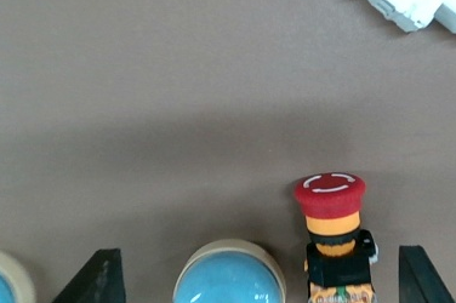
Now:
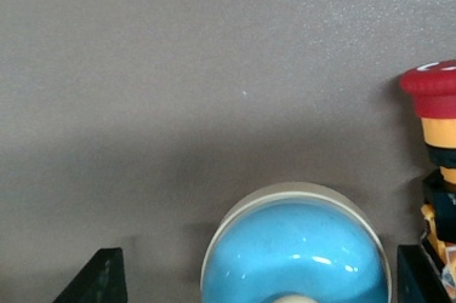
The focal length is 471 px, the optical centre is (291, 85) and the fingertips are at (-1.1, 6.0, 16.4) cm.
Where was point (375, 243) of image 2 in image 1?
[272, 281]
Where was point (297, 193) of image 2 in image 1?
[233, 248]
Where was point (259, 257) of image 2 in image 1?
[208, 286]
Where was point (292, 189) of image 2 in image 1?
[231, 246]
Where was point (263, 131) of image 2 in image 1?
[217, 209]
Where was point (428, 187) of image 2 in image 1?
[307, 250]
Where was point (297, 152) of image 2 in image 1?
[236, 220]
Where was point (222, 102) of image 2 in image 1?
[193, 188]
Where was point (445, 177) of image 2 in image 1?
[316, 246]
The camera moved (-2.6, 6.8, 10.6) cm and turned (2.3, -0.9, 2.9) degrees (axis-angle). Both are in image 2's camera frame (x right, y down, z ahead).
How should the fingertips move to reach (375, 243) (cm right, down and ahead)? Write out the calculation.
In image 1: (272, 281)
Lens distortion: small
With the camera's turn undone = (272, 281) rotated by (-2.3, 0.9, -2.9) degrees = (290, 304)
Disparity in x = 290 - 375 = -85 px
Pixels from centre = 290 - 291 = -1 px
Depth = (focal length · move right - pixels from centre · move ahead) / disparity = (471 · (-2.6) - (-1) · 10.6) / (-85) = (-1224.6 - (-10.6)) / (-85) = -1214 / (-85) = 14.3 cm
Right of the camera = (x - centre x) · depth / focal length = (375 - 291) · 14.3 / 471 = 2.6 cm
Down from the camera = (y - centre y) · depth / focal length = (243 - 85) · 14.3 / 471 = 4.8 cm
From the fingertips = (right, down, depth) - fingertips = (2.6, 4.8, 14.3) - (-1.1, 6.0, 16.4) = (3.7, -1.2, -2.1) cm
Would closing now pinch that exact spot? maybe
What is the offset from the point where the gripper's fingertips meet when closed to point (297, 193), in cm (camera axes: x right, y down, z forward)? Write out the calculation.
In image 1: (233, 248)
Lens distortion: small
With the camera's turn undone = (233, 248) rotated by (-2.3, 0.9, -2.9) degrees = (249, 272)
Disparity in y = 272 - 193 = 79 px
Pixels from centre = 272 - 85 = 187 px
Depth = (focal length · move down - pixels from centre · move ahead) / disparity = (471 · 6.8 - 187 · 10.6) / 79 = (3202.8 - 1982.2) / 79 = 1220.6 / 79 = 15.5 cm
Right of the camera = (x - centre x) · depth / focal length = (297 - 291) · 15.5 / 471 = 0.2 cm
Down from the camera = (y - centre y) · depth / focal length = (193 - 85) · 15.5 / 471 = 3.6 cm
From the fingertips = (right, down, depth) - fingertips = (0.2, 3.6, 15.5) - (-1.1, 6.0, 16.4) = (1.3, -2.4, -0.9) cm
Would closing now pinch that exact spot? no
